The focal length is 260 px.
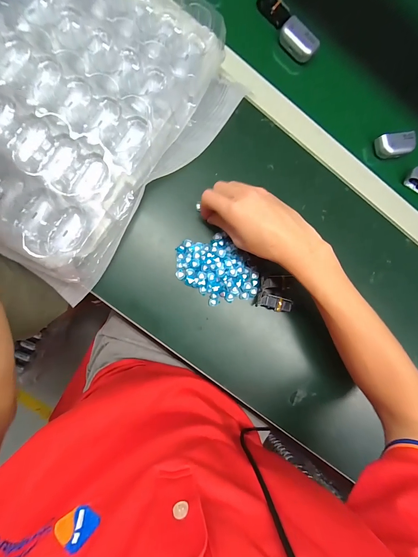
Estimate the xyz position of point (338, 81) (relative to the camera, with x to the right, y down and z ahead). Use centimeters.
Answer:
(21.1, -32.2, 42.0)

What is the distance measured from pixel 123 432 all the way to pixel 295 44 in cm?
57.2

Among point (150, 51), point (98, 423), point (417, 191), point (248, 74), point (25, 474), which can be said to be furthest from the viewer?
point (417, 191)

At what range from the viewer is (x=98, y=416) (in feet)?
0.980

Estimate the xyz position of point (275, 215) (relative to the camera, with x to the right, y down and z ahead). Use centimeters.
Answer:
(7.0, -6.6, 27.2)

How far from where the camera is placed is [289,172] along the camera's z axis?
37.6 centimetres

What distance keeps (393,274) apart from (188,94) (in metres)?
0.387

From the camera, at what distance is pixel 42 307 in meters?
0.523

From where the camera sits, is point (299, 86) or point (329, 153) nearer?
point (329, 153)

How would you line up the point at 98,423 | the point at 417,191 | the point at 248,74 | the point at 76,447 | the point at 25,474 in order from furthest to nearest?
the point at 417,191
the point at 248,74
the point at 98,423
the point at 76,447
the point at 25,474

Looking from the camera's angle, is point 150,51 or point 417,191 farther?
point 417,191

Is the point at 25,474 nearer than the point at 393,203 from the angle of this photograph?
Yes

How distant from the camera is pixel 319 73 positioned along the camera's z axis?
1.406ft

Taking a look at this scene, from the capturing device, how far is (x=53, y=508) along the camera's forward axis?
0.198 meters

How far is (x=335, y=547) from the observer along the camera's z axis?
203mm

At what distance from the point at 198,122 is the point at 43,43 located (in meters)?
0.195

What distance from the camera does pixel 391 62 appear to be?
459mm

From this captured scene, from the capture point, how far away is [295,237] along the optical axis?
0.270m

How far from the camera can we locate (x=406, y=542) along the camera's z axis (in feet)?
0.646

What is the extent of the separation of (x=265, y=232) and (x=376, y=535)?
276 millimetres

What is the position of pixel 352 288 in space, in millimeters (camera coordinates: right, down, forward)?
(161, 12, 289)

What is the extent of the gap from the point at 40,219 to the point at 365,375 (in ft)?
1.344

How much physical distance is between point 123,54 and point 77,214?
0.673 ft
